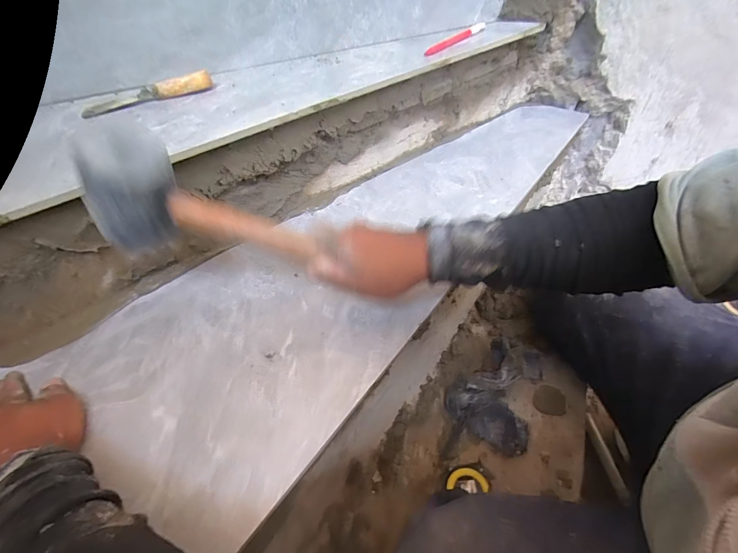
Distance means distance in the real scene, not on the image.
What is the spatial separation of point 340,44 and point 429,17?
0.156 metres

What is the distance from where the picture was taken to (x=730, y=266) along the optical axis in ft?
0.789

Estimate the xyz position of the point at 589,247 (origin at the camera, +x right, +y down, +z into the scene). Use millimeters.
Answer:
(197, -26, 303)

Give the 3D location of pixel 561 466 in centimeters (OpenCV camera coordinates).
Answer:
(28.9, 28.4, 50.6)

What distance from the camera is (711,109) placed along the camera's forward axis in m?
0.662

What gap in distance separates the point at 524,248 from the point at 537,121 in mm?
484

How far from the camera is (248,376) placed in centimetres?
36.1

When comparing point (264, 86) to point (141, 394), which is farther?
point (264, 86)

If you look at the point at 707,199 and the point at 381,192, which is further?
the point at 381,192

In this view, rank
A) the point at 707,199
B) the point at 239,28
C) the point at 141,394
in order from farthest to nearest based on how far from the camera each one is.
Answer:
the point at 239,28
the point at 141,394
the point at 707,199

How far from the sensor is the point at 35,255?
1.178 ft

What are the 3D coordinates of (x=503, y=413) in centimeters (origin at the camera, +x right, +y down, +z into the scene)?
(22.2, 22.6, 55.6)

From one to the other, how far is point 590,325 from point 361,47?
22.43 inches

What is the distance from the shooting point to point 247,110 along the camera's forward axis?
1.376ft

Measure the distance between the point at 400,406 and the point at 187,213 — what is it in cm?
44.0

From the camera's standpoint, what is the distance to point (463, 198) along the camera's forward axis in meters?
0.524

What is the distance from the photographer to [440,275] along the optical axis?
12.29 inches

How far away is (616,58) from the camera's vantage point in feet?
1.869

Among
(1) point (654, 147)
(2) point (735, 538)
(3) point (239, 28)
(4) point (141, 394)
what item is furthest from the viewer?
(1) point (654, 147)

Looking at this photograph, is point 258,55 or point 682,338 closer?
point 682,338

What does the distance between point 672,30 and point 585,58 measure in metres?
0.121

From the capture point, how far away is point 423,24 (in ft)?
1.817

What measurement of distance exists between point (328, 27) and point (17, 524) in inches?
25.02
